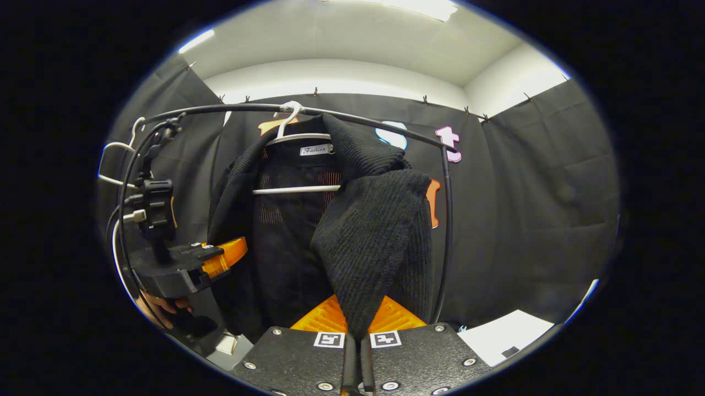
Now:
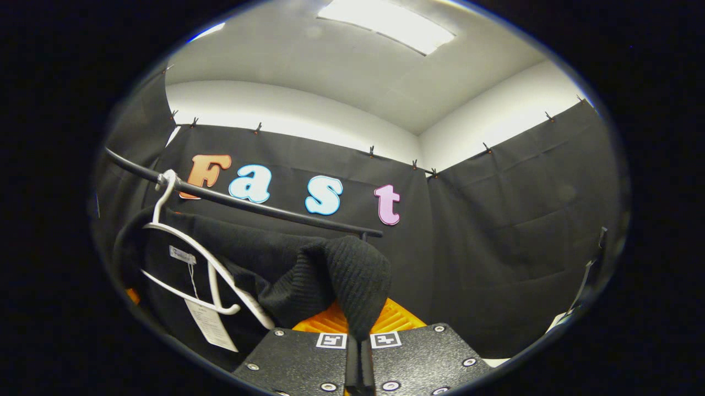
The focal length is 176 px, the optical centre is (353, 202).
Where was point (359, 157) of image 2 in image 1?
[416, 104]
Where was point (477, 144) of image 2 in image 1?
[518, 94]
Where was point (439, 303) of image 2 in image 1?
[501, 247]
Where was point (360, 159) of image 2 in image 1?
[417, 107]
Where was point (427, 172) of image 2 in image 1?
[480, 118]
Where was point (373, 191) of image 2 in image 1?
[434, 132]
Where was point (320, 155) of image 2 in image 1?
[380, 105]
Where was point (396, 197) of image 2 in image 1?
[456, 137]
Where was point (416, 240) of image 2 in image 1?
[479, 178]
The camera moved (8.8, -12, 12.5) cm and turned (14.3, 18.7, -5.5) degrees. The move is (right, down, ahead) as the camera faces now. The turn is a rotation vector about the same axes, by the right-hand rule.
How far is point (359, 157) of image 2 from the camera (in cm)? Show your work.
Same point in image 1: (416, 104)
Lens distortion: too large to triangulate
Estimated depth: about 113.7 cm
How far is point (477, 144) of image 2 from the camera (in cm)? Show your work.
Same point in image 1: (518, 94)
Lens distortion: too large to triangulate
Estimated depth: about 128.9 cm
